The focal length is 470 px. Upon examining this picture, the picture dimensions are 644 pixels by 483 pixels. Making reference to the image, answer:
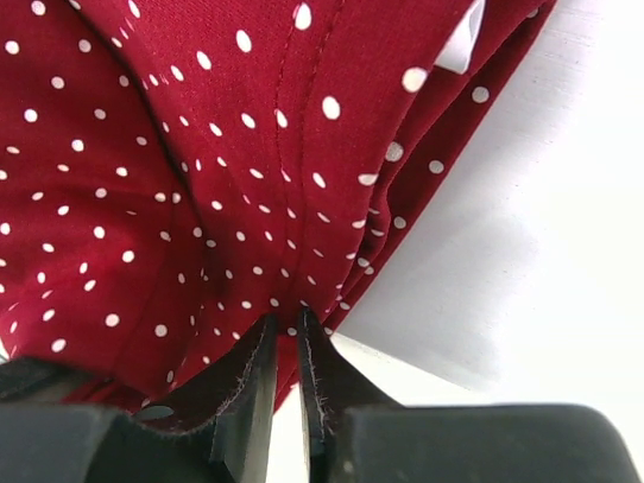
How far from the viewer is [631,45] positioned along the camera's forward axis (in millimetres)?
78

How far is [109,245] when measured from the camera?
0.392 feet

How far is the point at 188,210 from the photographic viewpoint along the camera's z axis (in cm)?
13.4

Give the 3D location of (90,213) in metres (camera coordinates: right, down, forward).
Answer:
(-0.060, -0.007, 0.120)

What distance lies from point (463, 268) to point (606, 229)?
31mm

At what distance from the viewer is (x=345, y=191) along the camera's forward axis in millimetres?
90

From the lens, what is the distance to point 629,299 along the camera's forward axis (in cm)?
9.9

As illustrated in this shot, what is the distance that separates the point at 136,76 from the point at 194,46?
1.74 inches

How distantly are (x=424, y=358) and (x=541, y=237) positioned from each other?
0.170ft

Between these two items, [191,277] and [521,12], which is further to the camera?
[191,277]

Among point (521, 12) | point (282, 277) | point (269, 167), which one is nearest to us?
point (521, 12)

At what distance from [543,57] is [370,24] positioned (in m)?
0.039

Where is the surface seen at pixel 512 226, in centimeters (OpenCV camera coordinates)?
(4.1, -0.3, 10.3)

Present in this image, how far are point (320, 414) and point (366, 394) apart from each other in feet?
0.044

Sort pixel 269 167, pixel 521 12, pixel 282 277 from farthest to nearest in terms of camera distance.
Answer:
1. pixel 282 277
2. pixel 269 167
3. pixel 521 12

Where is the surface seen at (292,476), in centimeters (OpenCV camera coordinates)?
(-1.4, 11.2, 21.9)

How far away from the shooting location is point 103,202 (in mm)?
122

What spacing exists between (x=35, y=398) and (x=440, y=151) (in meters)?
0.101

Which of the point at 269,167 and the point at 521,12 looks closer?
the point at 521,12

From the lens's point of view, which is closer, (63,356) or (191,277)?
(63,356)

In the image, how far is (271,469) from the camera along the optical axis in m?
0.231

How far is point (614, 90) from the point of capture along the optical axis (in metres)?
0.083

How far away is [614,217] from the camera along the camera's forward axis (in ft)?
0.303
